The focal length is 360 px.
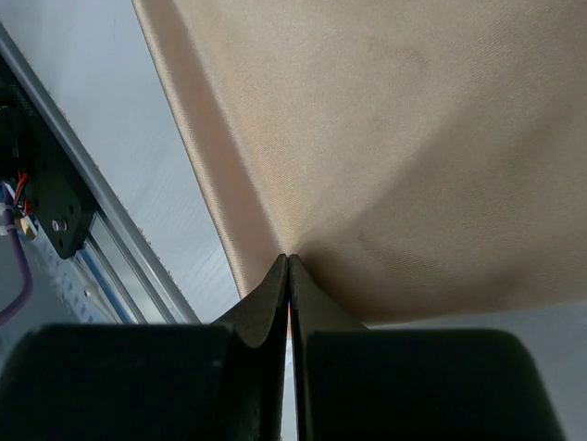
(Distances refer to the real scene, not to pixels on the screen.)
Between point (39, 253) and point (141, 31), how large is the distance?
0.23 metres

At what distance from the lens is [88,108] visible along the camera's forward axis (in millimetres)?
219

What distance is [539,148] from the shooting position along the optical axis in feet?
0.31

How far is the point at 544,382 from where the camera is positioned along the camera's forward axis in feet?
0.35

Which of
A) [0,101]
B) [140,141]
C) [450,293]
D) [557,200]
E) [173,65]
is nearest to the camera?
[557,200]

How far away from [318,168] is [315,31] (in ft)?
0.15

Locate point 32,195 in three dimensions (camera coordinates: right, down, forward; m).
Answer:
(-0.197, -0.019, 0.271)

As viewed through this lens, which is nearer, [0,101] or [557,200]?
[557,200]

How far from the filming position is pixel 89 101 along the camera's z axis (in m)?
0.22

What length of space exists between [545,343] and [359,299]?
5.8cm

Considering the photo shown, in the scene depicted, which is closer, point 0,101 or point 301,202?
point 301,202

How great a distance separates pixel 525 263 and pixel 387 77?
0.07 m

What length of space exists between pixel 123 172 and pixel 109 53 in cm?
6.5

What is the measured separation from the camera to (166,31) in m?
0.16

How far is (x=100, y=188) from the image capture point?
23.1 centimetres

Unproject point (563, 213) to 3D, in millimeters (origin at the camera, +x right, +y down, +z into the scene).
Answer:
(70, -2, 94)

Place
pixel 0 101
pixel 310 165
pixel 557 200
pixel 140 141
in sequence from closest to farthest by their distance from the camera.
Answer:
pixel 557 200
pixel 310 165
pixel 140 141
pixel 0 101

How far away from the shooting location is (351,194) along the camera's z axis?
12.8cm

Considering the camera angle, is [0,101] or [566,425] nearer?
[566,425]

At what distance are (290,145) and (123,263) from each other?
15.8 centimetres

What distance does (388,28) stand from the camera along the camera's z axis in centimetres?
10.8

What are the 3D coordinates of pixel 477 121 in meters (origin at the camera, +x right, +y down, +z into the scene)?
(0.051, -0.028, 0.100)

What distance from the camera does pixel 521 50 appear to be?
91mm
